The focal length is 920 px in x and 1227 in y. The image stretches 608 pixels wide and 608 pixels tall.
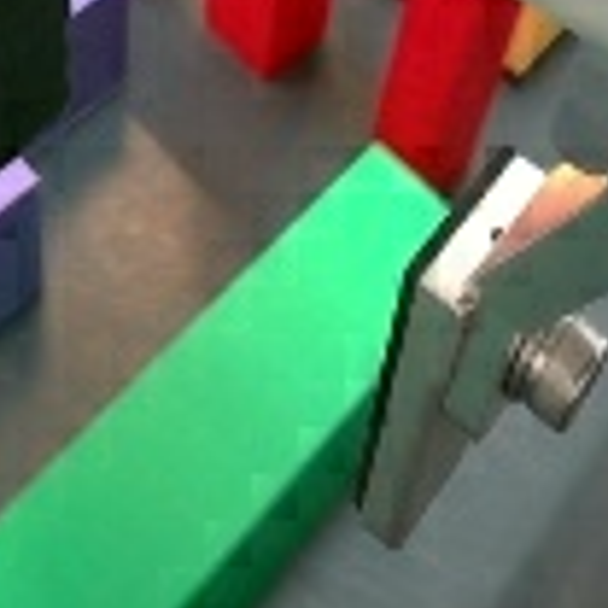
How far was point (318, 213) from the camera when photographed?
236 mm

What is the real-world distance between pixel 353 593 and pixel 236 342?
0.185ft

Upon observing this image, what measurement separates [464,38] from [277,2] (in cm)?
6.9

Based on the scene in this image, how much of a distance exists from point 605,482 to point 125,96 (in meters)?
0.17

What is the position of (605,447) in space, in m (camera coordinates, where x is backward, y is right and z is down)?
(-0.263, 0.080, 0.030)

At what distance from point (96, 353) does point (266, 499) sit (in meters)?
0.08

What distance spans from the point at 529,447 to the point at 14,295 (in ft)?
0.47

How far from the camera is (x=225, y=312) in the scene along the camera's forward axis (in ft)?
0.71

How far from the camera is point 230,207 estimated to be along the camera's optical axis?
11.18 inches

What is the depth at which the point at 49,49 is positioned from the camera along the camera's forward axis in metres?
0.15

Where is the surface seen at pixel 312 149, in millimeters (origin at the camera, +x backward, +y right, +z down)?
(-302, 2, -36)

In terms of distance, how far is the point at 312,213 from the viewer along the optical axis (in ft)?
0.78

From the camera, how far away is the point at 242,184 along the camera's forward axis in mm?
289

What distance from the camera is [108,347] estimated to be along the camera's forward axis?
0.25 m

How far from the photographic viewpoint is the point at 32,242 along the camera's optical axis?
245 millimetres

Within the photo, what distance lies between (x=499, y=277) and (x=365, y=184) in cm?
13.4

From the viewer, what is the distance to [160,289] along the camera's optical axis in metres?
0.26

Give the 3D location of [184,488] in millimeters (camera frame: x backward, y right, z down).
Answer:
(-190, -25, 29)
